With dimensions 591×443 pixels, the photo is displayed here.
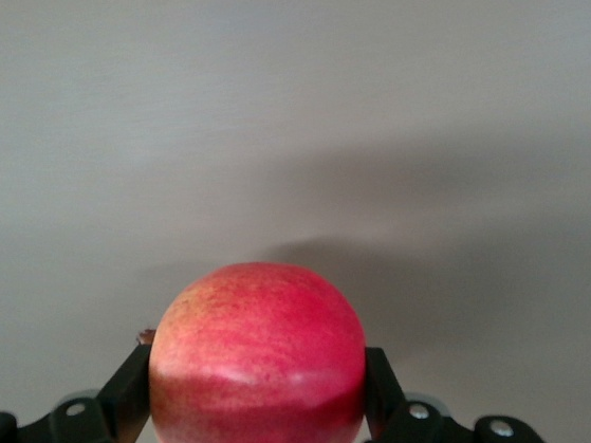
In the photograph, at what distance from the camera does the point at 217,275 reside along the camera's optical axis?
0.469 ft

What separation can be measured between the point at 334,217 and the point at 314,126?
4.8 centimetres

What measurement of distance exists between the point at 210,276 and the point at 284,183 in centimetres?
8.3

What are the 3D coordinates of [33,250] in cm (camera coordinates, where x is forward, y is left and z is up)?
(22.6, 14.7, -1.6)

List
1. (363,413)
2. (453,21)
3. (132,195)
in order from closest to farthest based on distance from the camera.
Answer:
(363,413) → (453,21) → (132,195)

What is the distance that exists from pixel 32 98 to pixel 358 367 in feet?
0.68

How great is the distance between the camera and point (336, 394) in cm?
12.3

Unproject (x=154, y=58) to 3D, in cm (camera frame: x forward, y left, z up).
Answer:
(20.2, 7.1, 8.2)

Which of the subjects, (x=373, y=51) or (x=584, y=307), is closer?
(x=373, y=51)

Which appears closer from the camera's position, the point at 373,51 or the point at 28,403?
the point at 373,51

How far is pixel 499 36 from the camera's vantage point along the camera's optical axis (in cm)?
19.5

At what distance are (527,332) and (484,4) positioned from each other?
0.17m

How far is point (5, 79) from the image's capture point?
0.679ft

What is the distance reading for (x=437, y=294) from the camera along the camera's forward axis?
0.732 feet

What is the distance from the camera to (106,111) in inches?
8.22

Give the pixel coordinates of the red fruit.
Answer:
[258, 364]

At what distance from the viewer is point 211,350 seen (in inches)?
4.74

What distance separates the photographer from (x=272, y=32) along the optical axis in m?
0.20
